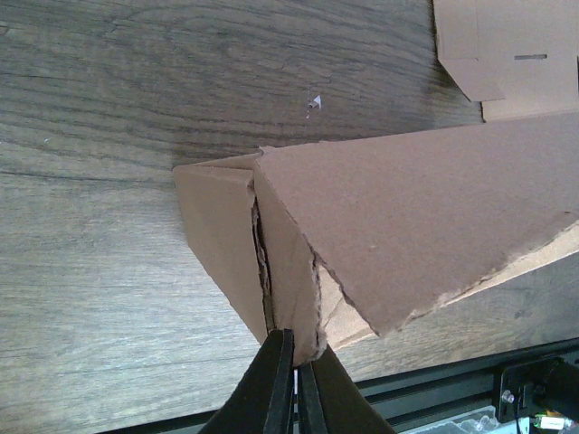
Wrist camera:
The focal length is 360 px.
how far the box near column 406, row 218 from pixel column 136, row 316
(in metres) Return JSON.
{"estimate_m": 0.235}
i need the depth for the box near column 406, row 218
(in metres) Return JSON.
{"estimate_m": 0.087}
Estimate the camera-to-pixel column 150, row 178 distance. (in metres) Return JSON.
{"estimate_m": 0.257}
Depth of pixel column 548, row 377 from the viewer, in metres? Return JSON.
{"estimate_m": 0.441}
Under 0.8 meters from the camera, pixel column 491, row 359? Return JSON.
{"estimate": true}
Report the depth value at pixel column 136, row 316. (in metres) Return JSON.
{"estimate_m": 0.259}
